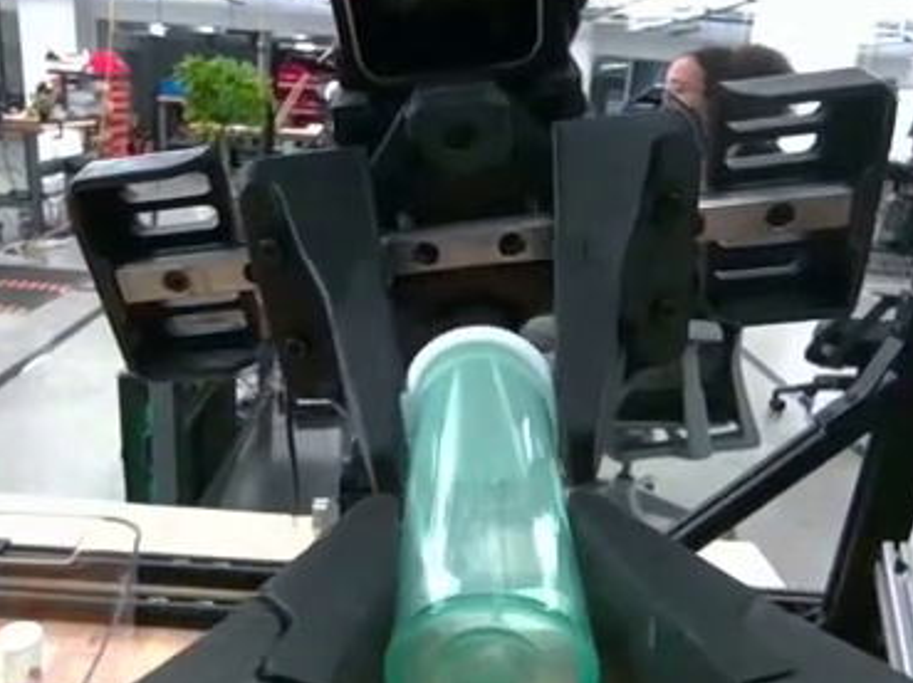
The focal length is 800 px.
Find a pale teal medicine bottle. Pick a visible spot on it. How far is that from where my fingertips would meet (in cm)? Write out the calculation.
Where the fingertips would meet: pixel (490, 535), depth: about 11.0 cm
Pale teal medicine bottle: pixel (491, 664), depth: about 8.2 cm
Forward = object depth - fingertip depth = 8.2 - 11.0 = -2.8 cm
Right of the fingertips: about -0.2 cm
Down from the fingertips: about 0.8 cm
Straight-line distance = sqrt(forward^2 + right^2 + down^2) = sqrt((-2.8)^2 + (-0.2)^2 + 0.8^2) = 2.9 cm
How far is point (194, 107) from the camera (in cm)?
194.7
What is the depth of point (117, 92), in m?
4.738
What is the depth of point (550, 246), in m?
0.190
